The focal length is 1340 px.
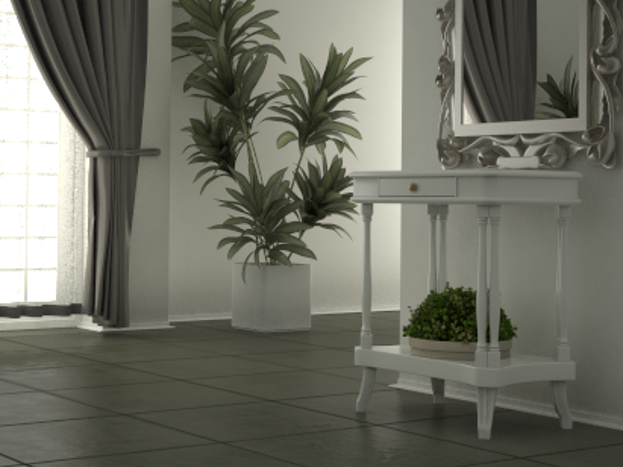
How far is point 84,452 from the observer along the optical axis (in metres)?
3.72

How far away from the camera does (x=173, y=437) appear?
3977mm

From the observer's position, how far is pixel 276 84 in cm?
806

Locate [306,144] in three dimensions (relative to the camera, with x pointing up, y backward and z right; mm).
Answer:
(497, -7460, -27)

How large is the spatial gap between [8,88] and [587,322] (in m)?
3.48

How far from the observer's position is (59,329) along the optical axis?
279 inches

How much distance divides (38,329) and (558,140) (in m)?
3.55

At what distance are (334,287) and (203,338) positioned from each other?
1.76 metres

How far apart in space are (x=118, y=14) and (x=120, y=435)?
3.32 meters

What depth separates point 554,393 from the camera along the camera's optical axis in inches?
167

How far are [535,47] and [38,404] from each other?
206 centimetres

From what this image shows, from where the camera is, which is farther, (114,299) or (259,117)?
(259,117)

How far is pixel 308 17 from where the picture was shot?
322 inches

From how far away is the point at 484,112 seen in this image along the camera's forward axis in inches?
184

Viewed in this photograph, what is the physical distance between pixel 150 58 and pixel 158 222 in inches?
35.0

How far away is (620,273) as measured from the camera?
14.0 feet

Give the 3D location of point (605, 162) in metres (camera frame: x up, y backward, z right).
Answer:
(0.22, -4.26, 0.93)

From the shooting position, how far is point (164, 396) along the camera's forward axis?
15.7ft

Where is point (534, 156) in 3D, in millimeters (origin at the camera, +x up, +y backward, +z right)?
(257, -4491, 741)
